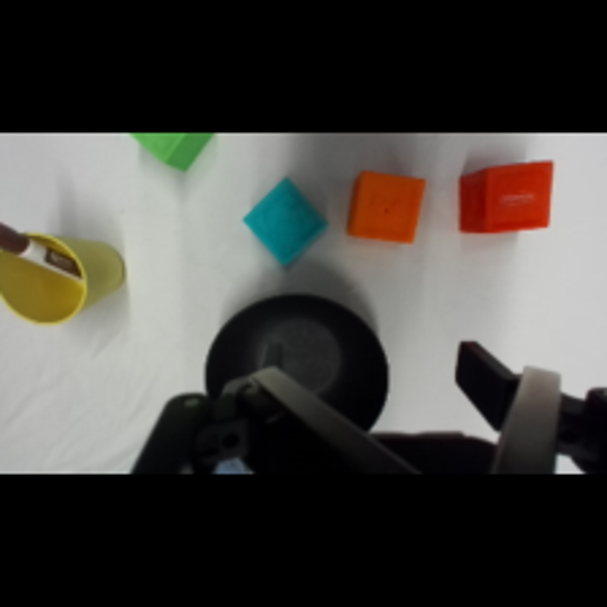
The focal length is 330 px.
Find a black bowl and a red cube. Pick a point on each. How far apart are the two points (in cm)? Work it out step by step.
Black bowl: at (323, 345), depth ≈ 35.9 cm
Red cube: at (516, 196), depth ≈ 28.0 cm
Offset across the image ≈ 21.0 cm
Depth offset = 35.9 - 28.0 = 7.9 cm
Distance = sqrt(offset across the image^2 + depth offset^2) = sqrt(21.0^2 + 7.9^2) = 22.4 cm
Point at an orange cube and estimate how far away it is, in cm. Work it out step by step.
Position in the image: (383, 207)
Opposite edges: (352, 202), (419, 213)
Span in the image = sqrt((419 - 352)^2 + (213 - 202)^2) = 68 px
True span ≈ 5.9 cm
Distance = focal length * true span / span in the image = 330 * 5.9 / 68 = 28.6 cm
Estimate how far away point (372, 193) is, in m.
0.283
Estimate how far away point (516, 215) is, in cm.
28.4
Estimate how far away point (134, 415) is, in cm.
38.2
